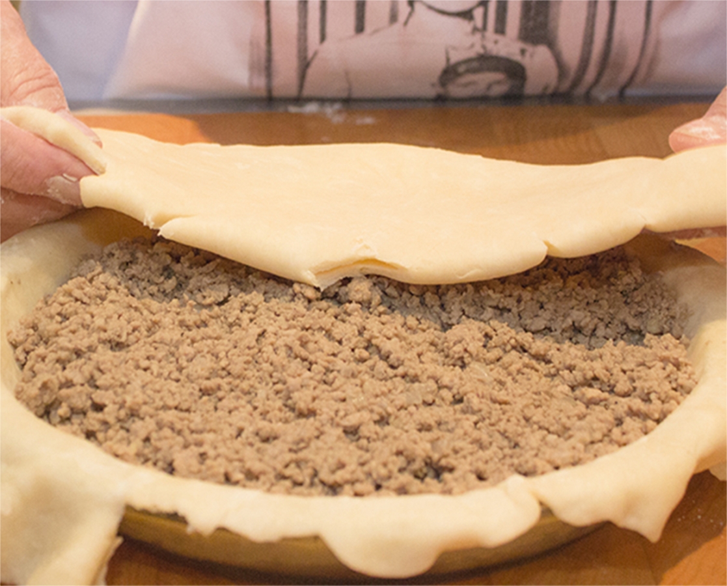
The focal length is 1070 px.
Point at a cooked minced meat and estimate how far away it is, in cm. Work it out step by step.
Position in the image: (351, 372)
Edges: (20, 362), (692, 377)
Span in the image = sqrt((692 - 20)**2 + (377 - 362)**2) = 672 px
True span ~ 20.5 cm
Distance = focal length * true span / span in the image = 1070 * 20.5 / 672 = 32.6 cm
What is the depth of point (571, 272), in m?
0.361
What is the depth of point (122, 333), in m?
0.332
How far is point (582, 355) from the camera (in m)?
0.340
